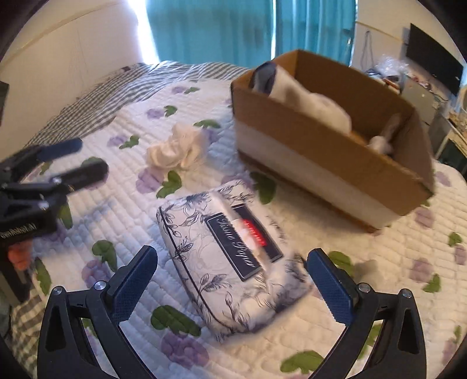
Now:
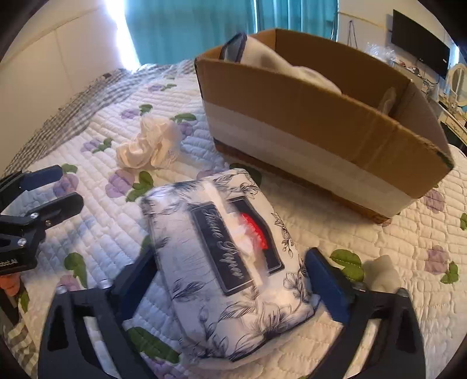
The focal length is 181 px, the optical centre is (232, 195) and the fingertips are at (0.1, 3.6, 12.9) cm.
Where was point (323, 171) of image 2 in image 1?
[327, 187]
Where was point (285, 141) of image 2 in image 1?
[298, 161]
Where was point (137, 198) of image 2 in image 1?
[167, 195]
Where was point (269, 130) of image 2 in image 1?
[287, 151]
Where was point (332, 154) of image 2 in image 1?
[335, 176]
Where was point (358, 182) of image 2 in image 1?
[354, 199]
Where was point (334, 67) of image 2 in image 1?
[346, 92]
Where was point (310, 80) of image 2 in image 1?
[324, 112]
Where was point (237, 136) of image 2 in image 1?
[259, 151]
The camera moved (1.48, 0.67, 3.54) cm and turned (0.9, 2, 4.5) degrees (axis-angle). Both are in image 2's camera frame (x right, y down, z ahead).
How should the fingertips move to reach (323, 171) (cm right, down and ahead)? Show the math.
Match in image 1: (327, 187)
Lens distortion: significant, but it mostly cancels in the depth
Corrected for the turn = (327, 187) rotated by (-0.9, -2, -4.5) degrees = (318, 183)
Disparity in y = 183 - 171 = 12 px
Pixels from centre = 183 - 195 = -12 px
Depth = (focal length * move down - pixels from centre * move ahead) / disparity = (181 * 0.67 - (-12) * 3.54) / 12 = (121.27 - (-42.48)) / 12 = 163.75 / 12 = 13.6 cm
Right of the camera ≈ 7.5 cm
Down from the camera ≈ -2.0 cm
From the fingertips = (right, down, depth) - fingertips = (7.5, -2.0, 13.6) - (0.1, 3.6, 12.9) = (7.4, -5.6, 0.7) cm
Between the fingers? no
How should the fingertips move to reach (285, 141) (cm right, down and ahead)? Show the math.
Match in image 1: (298, 161)
Lens distortion: small
Corrected for the turn = (298, 161) rotated by (-0.9, -2, -4.5) degrees = (288, 160)
Disparity in y = 160 - 141 = 19 px
Pixels from centre = 160 - 195 = -35 px
Depth = (focal length * move down - pixels from centre * move ahead) / disparity = (181 * 0.67 - (-35) * 3.54) / 19 = (121.27 - (-123.9)) / 19 = 245.17 / 19 = 12.9 cm
Right of the camera ≈ 4.0 cm
Down from the camera ≈ -4.1 cm
From the fingertips = (right, down, depth) - fingertips = (4.0, -4.1, 12.9) - (0.1, 3.6, 12.9) = (3.9, -7.7, 0.0) cm
Between the fingers? no
